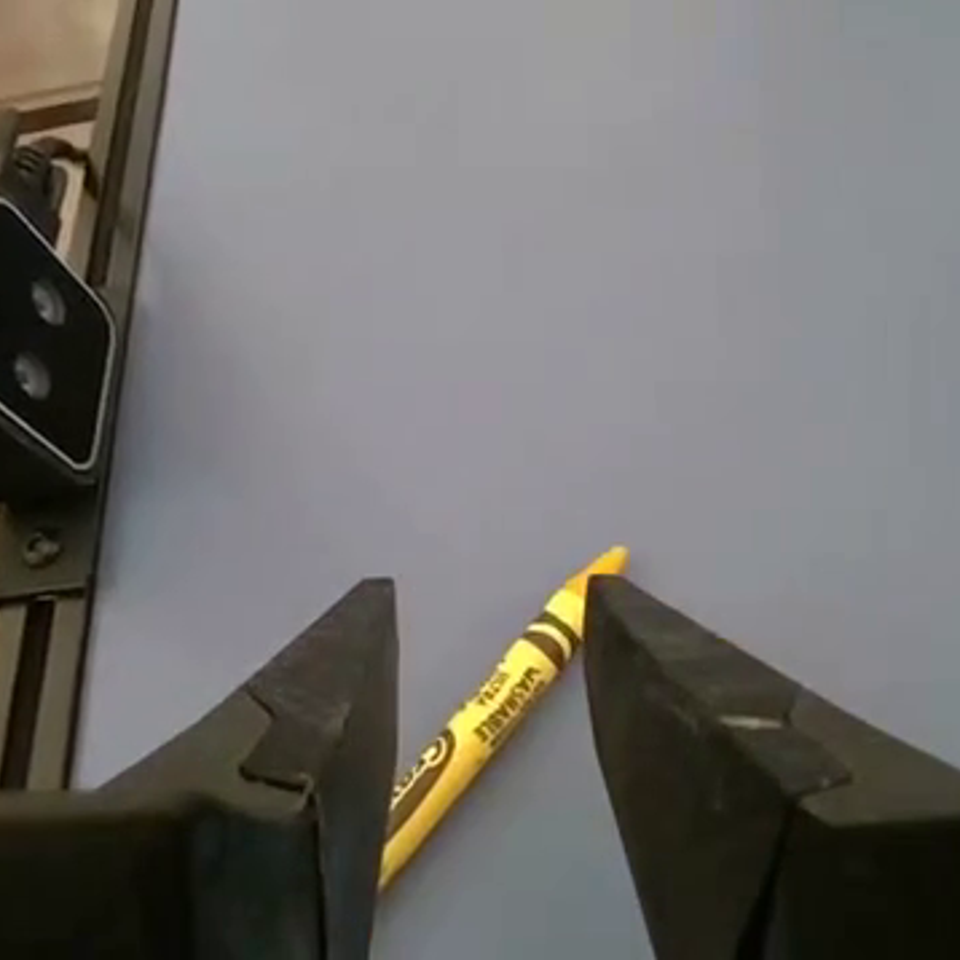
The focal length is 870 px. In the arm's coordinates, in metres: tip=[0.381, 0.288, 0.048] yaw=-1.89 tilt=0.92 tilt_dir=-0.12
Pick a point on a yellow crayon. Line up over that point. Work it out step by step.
Yellow crayon: at (492, 717)
Spot straight below the gripper: (538, 710)
Offset right in the picture ≈ -0.007 m
Offset up in the picture ≈ -0.001 m
Picture right, in the arm's axes = (cos(yaw), sin(yaw)) = (cos(-1.89), sin(-1.89)) = (-0.314, -0.949)
Picture up, in the arm's axes = (-sin(yaw), cos(yaw)) = (0.949, -0.314)
Move = offset right · picture right + offset up · picture up = -0.007 · (-0.314, -0.949) + (-0.001) · (0.949, -0.314) = (0.001, 0.007) m
Target = tip + move = (0.381, 0.288) + (0.001, 0.007) = (0.382, 0.295) m
Length of the move = √(0.001² + 0.007²) = 0.007 m
Already lined up (within 0.02 m)? 0.007 < 0.02, so yes
